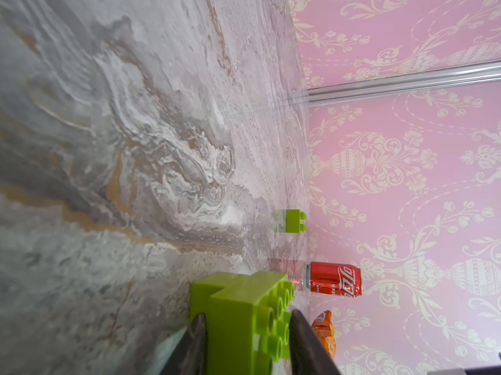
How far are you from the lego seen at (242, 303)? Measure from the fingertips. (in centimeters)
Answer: Close to 1.5 cm.
